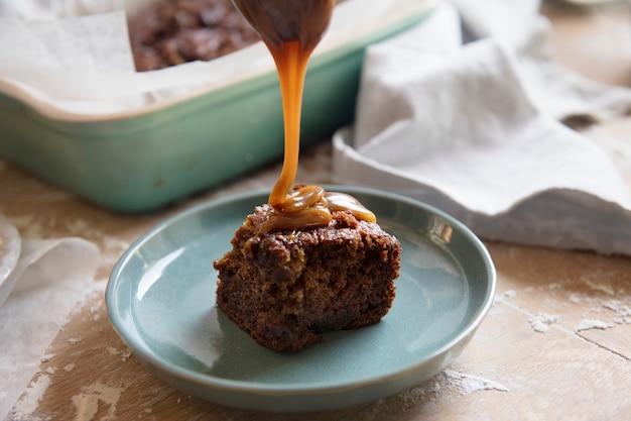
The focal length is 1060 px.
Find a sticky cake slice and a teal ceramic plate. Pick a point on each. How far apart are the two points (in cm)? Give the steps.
Sticky cake slice: pixel (306, 280), depth ≈ 46.5 cm
Teal ceramic plate: pixel (318, 372), depth ≈ 45.5 cm
Difference in the image plane ≈ 3.9 cm
Depth difference = 46.5 - 45.5 = 1.0 cm
Straight-line distance = sqrt(difference in the image plane^2 + depth difference^2) = sqrt(3.9^2 + 1.0^2) = 4.0 cm
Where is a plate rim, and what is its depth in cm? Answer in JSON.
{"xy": [292, 387], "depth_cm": 41.3}
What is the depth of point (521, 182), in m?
0.609
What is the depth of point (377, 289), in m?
0.483
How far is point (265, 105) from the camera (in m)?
0.636
